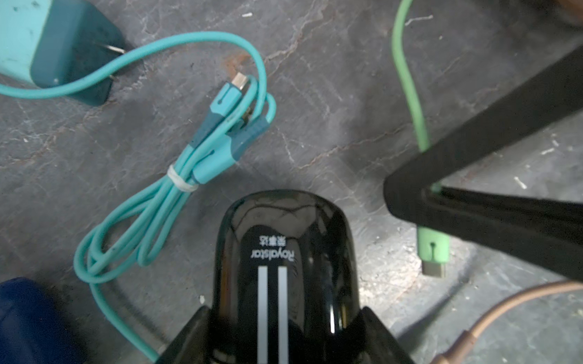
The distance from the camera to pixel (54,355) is 0.103 m.
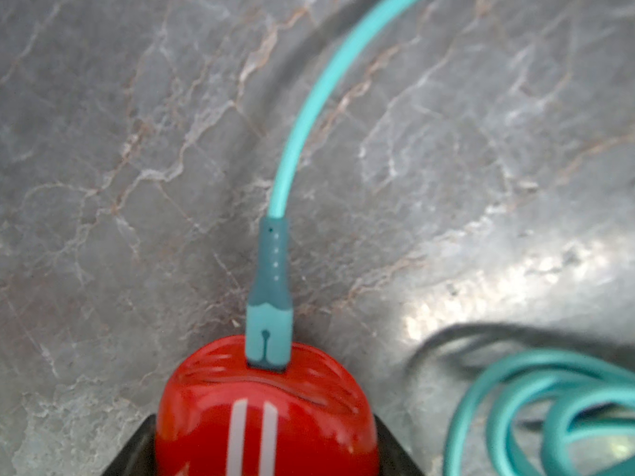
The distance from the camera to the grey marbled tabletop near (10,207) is 0.079 m.
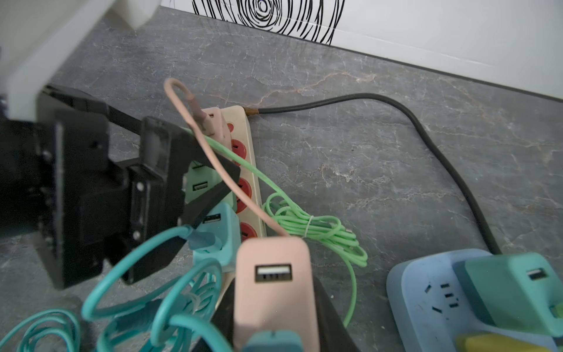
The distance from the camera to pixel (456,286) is 0.158 m.
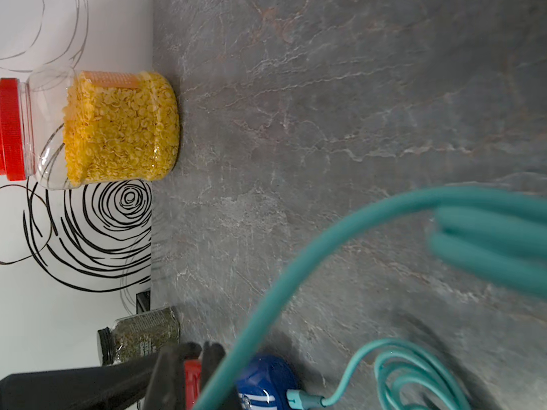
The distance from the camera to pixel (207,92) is 0.337 m.
